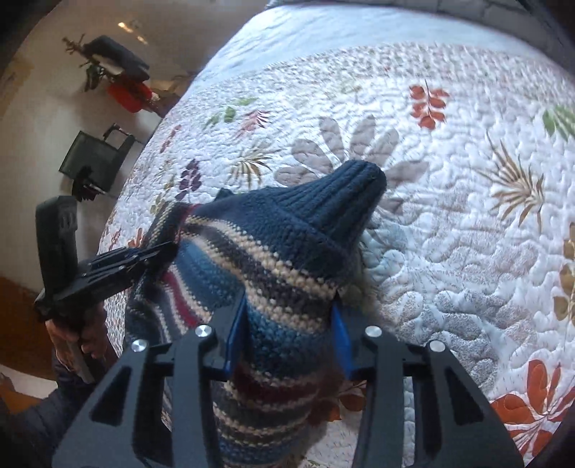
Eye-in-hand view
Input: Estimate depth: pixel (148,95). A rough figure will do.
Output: ~145 cm.
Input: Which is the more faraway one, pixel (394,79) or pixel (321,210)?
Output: Pixel (394,79).
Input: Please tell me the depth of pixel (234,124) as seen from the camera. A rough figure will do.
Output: ~37 cm.
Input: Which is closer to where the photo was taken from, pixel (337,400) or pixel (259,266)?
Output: Pixel (259,266).
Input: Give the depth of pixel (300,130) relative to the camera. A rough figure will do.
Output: ~27 cm.
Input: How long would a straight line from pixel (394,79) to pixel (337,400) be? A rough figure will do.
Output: ~39 cm.
